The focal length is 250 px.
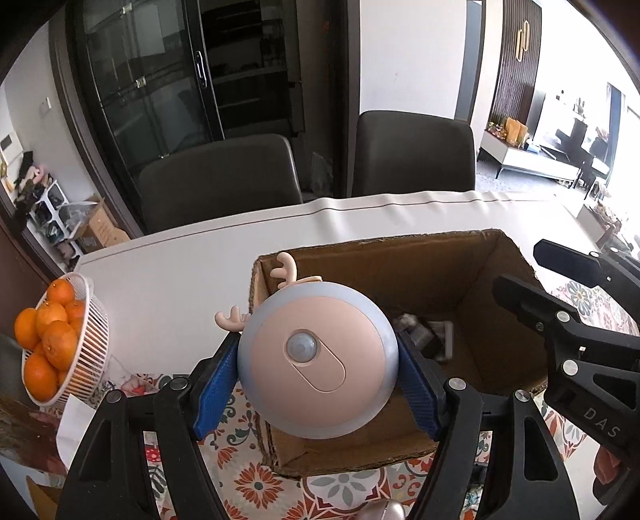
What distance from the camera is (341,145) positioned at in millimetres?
1304

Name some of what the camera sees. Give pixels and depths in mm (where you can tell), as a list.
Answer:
- lamp (318, 360): 86 mm
- bench (192, 264): 383 mm
- white basket (90, 344)
- patterned mat (256, 480)
- box (460, 256): 205 mm

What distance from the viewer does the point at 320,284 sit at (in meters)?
0.105

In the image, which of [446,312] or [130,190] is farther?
[130,190]

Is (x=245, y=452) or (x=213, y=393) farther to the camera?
(x=245, y=452)

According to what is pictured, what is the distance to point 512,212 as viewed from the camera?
0.444 m

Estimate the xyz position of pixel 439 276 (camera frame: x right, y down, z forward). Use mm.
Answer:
(123, 4, 226)

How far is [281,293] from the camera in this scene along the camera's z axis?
10.4 centimetres

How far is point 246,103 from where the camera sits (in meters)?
2.392

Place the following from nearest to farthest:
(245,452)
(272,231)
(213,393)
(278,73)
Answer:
(213,393) < (245,452) < (272,231) < (278,73)

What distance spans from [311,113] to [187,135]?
723 mm

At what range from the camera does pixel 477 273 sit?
0.233m

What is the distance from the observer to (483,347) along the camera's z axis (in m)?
0.236

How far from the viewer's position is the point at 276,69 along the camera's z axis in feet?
6.961

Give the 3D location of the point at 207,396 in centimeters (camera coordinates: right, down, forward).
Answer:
(-3.7, 4.2, 6.9)

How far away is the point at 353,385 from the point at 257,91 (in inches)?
126.76

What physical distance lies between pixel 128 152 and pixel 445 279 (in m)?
1.633

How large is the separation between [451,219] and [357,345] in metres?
0.439
